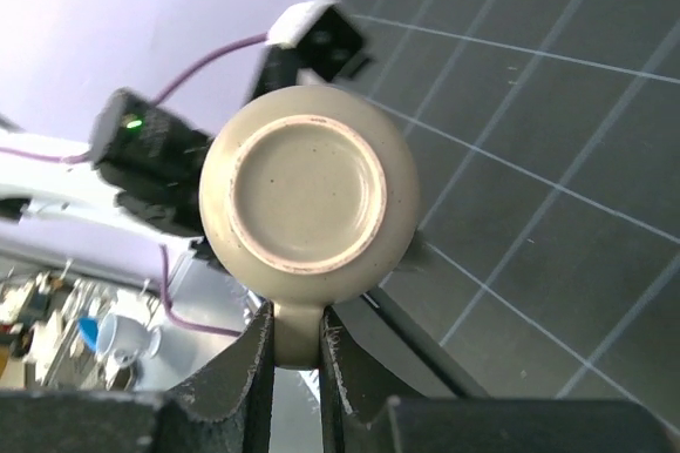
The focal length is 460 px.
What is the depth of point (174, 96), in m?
0.79
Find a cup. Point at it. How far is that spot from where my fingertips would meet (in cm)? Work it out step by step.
Where the fingertips would meet: at (298, 309), depth ~ 14.9 cm
Cup: at (308, 198), depth ~ 11.4 cm
Forward = object depth - fingertip depth = 11.4 - 14.9 = -3.5 cm
Right of the fingertips ~ 0.3 cm
Down from the fingertips ~ -3.2 cm
Total distance = sqrt(forward**2 + right**2 + down**2) = sqrt((-3.5)**2 + 0.3**2 + (-3.2)**2) = 4.8 cm
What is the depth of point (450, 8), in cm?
56.0
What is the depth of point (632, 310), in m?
0.33
